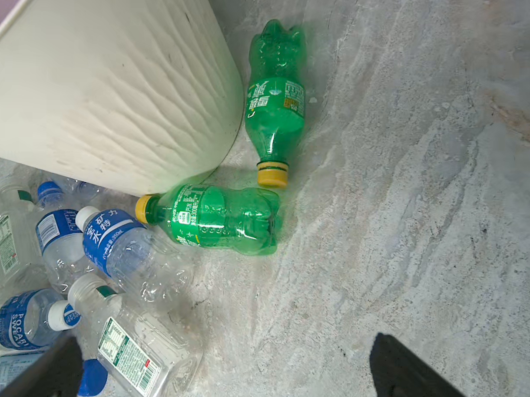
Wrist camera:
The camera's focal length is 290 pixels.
- If someone viewed this photo upside down, would the green bottle at (203, 215) look lower than the white cap at (64, 318) to them?
- Yes.
- Would sliding the green bottle at (203, 215) rightward in the image start closing the horizontal gap to the white cap at (64, 318)?
- No.
- Discarding the one that sits lower in the picture, which of the yellow cap at (272, 172) or the white cap at (64, 318) is kept?
- The yellow cap.
- Sweeping your eyes across the image from left to right, which do you reach first, the yellow cap at (272, 172) or the white cap at (64, 318)?
- The white cap.
